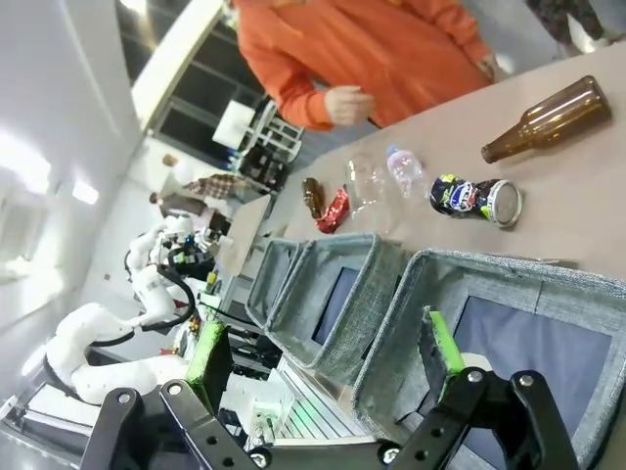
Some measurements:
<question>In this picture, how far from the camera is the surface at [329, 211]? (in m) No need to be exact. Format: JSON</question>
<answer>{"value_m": 0.9}</answer>
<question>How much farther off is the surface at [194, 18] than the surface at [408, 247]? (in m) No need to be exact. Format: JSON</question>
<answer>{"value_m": 3.3}</answer>
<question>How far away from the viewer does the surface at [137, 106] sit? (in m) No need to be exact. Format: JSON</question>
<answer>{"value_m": 4.2}</answer>
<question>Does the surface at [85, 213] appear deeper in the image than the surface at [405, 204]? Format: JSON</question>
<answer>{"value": true}</answer>
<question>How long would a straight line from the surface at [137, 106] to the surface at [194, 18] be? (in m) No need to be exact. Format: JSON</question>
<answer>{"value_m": 1.4}</answer>
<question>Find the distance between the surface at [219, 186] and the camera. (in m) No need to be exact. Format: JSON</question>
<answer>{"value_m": 4.7}</answer>
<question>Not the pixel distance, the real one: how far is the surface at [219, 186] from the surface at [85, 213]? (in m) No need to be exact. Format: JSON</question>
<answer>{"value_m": 1.8}</answer>
